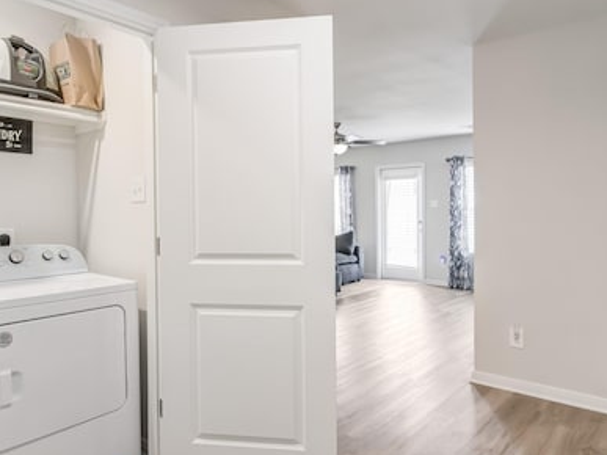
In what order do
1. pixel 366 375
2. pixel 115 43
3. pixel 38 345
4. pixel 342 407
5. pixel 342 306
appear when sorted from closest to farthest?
pixel 38 345 → pixel 115 43 → pixel 342 407 → pixel 366 375 → pixel 342 306

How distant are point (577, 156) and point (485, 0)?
1118 mm

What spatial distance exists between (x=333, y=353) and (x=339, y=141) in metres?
3.58

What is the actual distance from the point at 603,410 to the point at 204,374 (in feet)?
7.94

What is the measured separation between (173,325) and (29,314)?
1.85 feet

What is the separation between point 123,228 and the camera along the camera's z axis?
2.25 metres

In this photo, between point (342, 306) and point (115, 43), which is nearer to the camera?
point (115, 43)

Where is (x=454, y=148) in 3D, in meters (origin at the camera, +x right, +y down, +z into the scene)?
(2.37, -1.28, 7.57)

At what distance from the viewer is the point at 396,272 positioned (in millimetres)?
8362

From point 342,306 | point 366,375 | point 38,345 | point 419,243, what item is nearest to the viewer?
point 38,345

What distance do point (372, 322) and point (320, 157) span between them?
357 centimetres

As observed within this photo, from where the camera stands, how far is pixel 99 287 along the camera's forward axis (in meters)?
1.96

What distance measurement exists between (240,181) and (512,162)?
2119 millimetres

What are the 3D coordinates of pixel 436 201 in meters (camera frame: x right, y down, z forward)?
(2.16, -0.44, 7.80)

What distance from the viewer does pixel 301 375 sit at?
1931mm

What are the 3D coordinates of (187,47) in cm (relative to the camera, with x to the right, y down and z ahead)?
(-49, -76, 187)

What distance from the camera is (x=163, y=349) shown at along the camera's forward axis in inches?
77.5

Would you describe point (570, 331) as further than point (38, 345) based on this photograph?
Yes

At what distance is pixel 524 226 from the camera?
3.18 meters

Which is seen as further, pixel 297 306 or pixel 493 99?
pixel 493 99

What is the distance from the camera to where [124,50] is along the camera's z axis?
86.9 inches

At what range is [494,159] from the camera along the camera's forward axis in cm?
327

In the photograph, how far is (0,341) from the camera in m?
1.65
